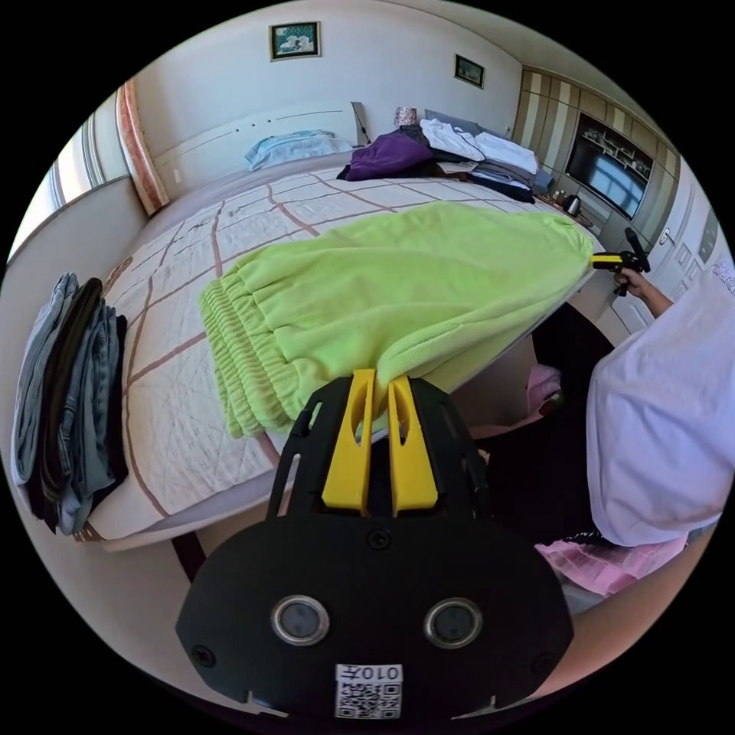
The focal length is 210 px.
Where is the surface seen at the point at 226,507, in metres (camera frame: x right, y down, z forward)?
(-0.180, 0.165, 0.201)

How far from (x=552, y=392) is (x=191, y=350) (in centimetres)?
71.4

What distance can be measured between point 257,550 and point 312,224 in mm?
467

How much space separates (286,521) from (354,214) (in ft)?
1.607

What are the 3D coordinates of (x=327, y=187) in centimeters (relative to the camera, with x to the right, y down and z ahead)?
(-13.0, -56.9, 49.7)

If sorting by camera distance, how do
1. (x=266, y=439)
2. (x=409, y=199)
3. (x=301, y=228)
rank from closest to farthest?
(x=266, y=439), (x=301, y=228), (x=409, y=199)

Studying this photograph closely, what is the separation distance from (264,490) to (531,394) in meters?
0.654

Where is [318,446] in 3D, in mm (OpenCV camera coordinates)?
(-19, 27, 77)

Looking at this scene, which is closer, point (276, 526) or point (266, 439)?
point (276, 526)

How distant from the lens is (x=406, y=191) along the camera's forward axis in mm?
471

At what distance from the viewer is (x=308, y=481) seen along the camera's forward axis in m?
0.066

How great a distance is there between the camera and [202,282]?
0.284 meters

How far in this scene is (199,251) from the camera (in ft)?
1.135

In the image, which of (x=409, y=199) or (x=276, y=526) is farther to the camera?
(x=409, y=199)

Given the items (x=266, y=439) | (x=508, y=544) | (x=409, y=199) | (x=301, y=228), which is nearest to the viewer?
(x=508, y=544)

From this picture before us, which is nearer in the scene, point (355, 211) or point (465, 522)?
point (465, 522)

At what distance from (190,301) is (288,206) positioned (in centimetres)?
35.8

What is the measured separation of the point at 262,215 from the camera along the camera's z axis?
0.403 metres

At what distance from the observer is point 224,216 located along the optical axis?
0.443 m

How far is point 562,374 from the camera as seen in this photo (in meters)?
0.447

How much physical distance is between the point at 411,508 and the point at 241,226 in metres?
0.603

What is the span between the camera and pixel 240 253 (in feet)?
1.047

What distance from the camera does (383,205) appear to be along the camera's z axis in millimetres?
401
